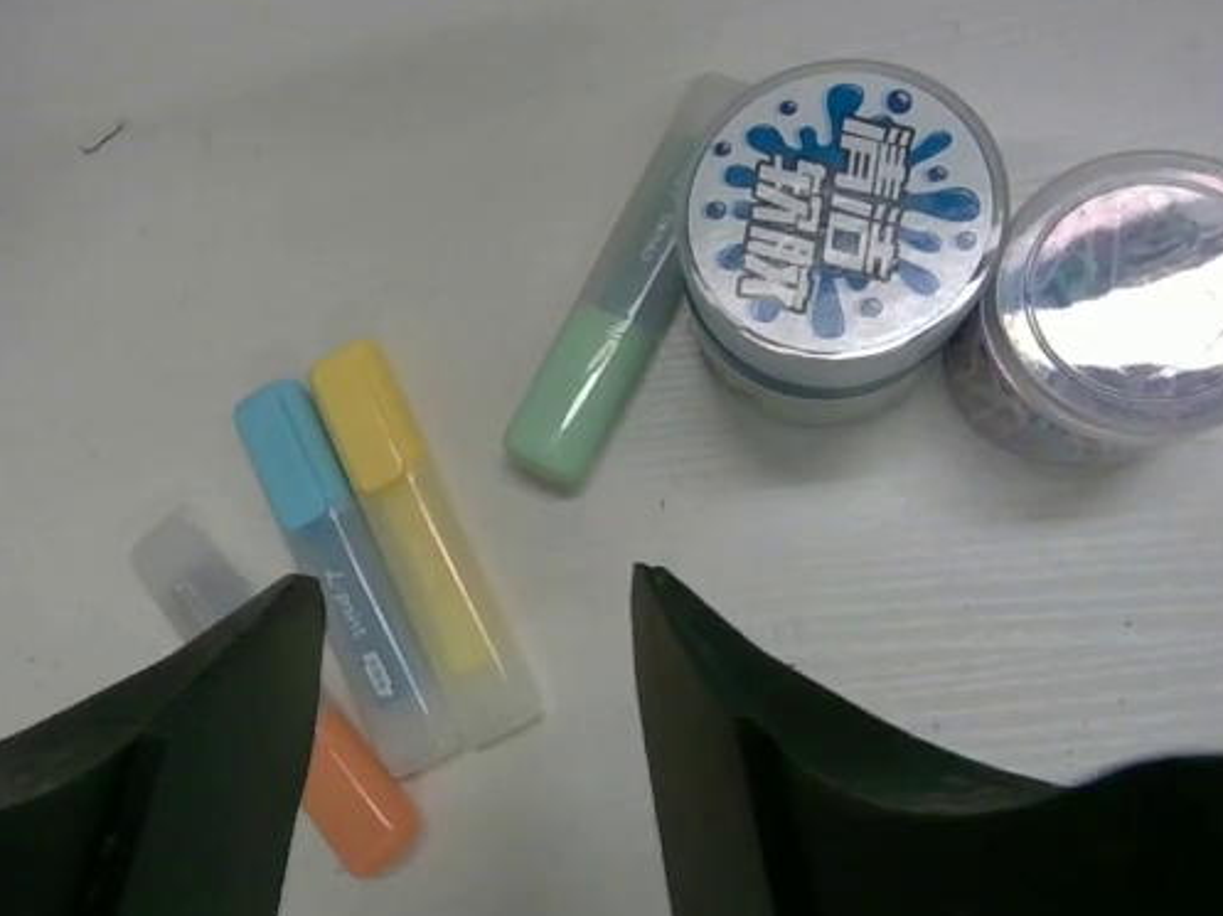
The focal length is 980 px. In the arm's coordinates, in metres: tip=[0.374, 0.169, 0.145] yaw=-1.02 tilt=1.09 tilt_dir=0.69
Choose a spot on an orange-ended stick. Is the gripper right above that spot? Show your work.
Orange-ended stick: at (355, 799)
Where the gripper would land: (612, 618)
Offset right in the picture: about -0.068 m
Offset up in the picture: about -0.046 m
Picture right, in the arm's axes = (cos(yaw), sin(yaw)) = (cos(-1.02), sin(-1.02)) = (0.523, -0.852)
Picture up, in the arm's axes = (-sin(yaw), cos(yaw)) = (0.852, 0.523)
Move = offset right * picture right + offset up * picture up = -0.068 * (0.523, -0.852) + (-0.046) * (0.852, 0.523) = (-0.075, 0.034) m
Target = tip + move = (0.374, 0.169) + (-0.075, 0.034) = (0.299, 0.203) m
Length of the move = sqrt((-0.075)^2 + 0.034^2) = 0.082 m
Lined up (within 0.02 m)? 0.082 >= 0.02, so no
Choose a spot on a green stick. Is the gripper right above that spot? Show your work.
Green stick: at (606, 336)
Where the gripper would land: (612, 618)
Offset right in the picture: about 0.004 m
Offset up in the picture: about 0.071 m
Picture right, in the arm's axes = (cos(yaw), sin(yaw)) = (cos(-1.02), sin(-1.02)) = (0.523, -0.852)
Picture up, in the arm's axes = (-sin(yaw), cos(yaw)) = (0.852, 0.523)
Move = offset right * picture right + offset up * picture up = 0.004 * (0.523, -0.852) + 0.071 * (0.852, 0.523) = (0.063, 0.034) m
Target = tip + move = (0.374, 0.169) + (0.063, 0.034) = (0.437, 0.203) m
Length of the move = sqrt(0.063^2 + 0.034^2) = 0.072 m
Lined up (within 0.02 m)? 0.072 >= 0.02, so no
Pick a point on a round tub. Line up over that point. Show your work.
Round tub: at (845, 237)
Where the gripper would land: (612, 618)
Offset right in the picture: about 0.061 m
Offset up in the picture: about 0.069 m
Picture right, in the arm's axes = (cos(yaw), sin(yaw)) = (cos(-1.02), sin(-1.02)) = (0.523, -0.852)
Picture up, in the arm's axes = (-sin(yaw), cos(yaw)) = (0.852, 0.523)
Move = offset right * picture right + offset up * picture up = 0.061 * (0.523, -0.852) + 0.069 * (0.852, 0.523) = (0.091, -0.016) m
Target = tip + move = (0.374, 0.169) + (0.091, -0.016) = (0.465, 0.153) m
Length of the move = sqrt(0.091^2 + (-0.016)^2) = 0.092 m
Lined up before moving (within 0.02 m)? 0.092 >= 0.02, so no
